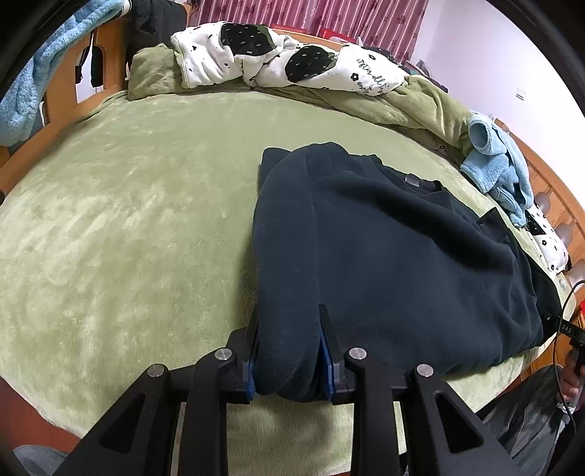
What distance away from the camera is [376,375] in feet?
0.207

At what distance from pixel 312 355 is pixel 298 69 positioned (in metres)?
0.684

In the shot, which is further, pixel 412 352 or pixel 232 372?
pixel 412 352

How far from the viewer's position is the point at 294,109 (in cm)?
48.0

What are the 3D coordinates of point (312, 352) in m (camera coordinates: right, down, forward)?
(0.009, 0.039, 0.084)

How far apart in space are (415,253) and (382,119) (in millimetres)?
580

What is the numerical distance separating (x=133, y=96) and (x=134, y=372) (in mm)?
703

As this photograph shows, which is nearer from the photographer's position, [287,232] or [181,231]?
[287,232]

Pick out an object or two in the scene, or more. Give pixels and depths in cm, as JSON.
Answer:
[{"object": "green bed cover", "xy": [127, 219], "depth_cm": 17.2}, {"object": "dark navy sweater", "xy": [402, 263], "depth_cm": 18.4}]

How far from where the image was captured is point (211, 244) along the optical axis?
0.176m

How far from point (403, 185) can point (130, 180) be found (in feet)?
1.256

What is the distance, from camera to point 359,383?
0.064m

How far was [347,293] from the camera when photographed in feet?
0.537

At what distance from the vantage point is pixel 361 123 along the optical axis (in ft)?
1.768

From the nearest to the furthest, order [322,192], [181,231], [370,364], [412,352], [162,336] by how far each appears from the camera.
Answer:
[370,364] → [162,336] → [412,352] → [181,231] → [322,192]

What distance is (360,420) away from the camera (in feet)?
0.158

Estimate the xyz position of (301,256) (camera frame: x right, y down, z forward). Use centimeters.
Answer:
(0.7, 0.1, 12.1)

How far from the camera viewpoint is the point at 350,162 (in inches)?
10.79
